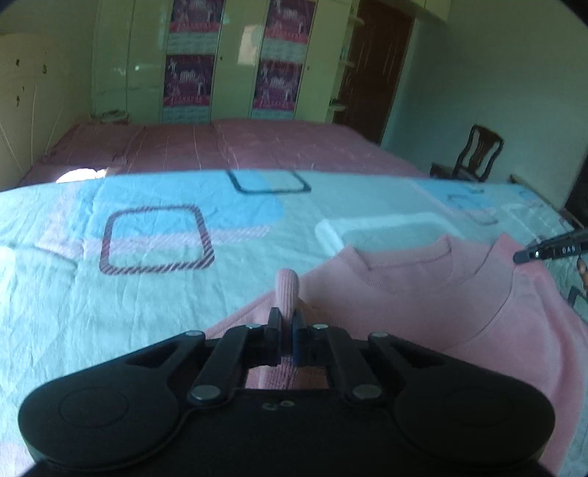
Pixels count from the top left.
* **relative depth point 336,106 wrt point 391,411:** 8.1 feet
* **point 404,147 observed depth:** 10.2 feet
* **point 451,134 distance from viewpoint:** 7.9 feet
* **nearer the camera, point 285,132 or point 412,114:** Point 285,132
